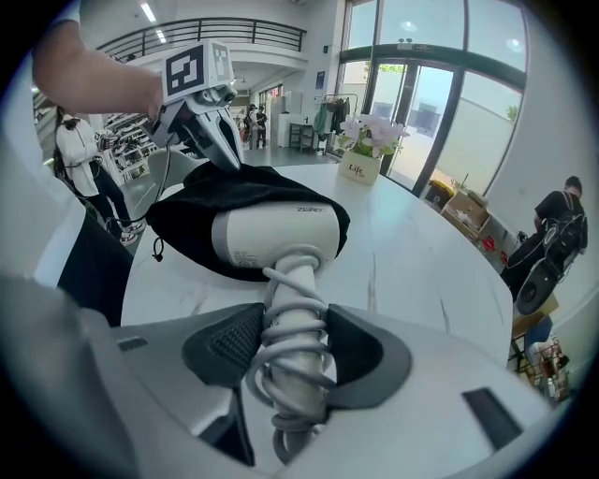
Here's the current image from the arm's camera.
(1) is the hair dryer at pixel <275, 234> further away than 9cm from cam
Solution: Yes
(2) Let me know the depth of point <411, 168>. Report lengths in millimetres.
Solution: It's 1946mm away.
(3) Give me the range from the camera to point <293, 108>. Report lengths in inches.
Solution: I'd say 126in.
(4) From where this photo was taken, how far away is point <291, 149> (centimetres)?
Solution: 377cm or so.
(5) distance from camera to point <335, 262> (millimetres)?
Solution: 178mm, roughly.
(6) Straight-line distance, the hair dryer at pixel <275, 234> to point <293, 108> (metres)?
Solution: Estimated: 4.72m.
